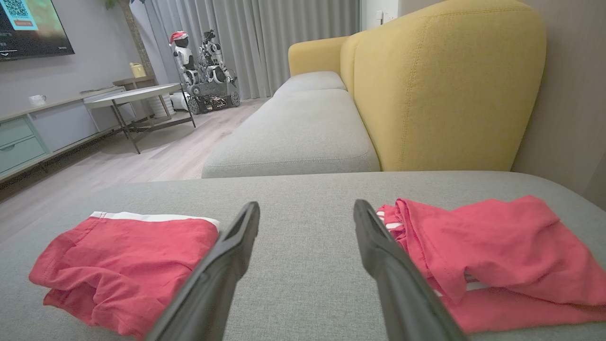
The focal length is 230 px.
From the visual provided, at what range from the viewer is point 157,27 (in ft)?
10.666

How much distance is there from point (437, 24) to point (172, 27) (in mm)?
4080

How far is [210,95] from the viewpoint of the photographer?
3.198 m

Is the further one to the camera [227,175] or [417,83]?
[227,175]

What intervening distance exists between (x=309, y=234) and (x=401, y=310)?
0.883 ft

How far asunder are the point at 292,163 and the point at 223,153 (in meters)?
0.243

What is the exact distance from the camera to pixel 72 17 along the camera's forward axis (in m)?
2.188

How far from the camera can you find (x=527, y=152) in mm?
534

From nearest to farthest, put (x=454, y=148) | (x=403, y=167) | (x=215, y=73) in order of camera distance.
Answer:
(x=454, y=148)
(x=403, y=167)
(x=215, y=73)

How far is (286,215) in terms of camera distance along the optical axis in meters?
0.374

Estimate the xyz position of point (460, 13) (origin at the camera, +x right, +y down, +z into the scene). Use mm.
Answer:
(309, -346, 440)

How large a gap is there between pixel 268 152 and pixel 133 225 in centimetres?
45.4

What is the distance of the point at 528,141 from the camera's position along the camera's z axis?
52.9 centimetres

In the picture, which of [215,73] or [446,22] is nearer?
[446,22]

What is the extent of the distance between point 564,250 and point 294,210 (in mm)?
315

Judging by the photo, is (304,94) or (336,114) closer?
(336,114)

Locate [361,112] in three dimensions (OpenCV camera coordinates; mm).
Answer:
(275, -367, 1103)

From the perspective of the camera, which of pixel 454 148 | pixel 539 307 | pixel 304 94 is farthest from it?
pixel 304 94

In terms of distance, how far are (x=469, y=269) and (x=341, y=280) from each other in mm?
125

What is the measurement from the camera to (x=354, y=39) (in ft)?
5.433

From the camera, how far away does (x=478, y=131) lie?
524mm

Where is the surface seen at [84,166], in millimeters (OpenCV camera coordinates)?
(-1804, -187, 1863)

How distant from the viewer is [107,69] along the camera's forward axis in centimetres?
256.7
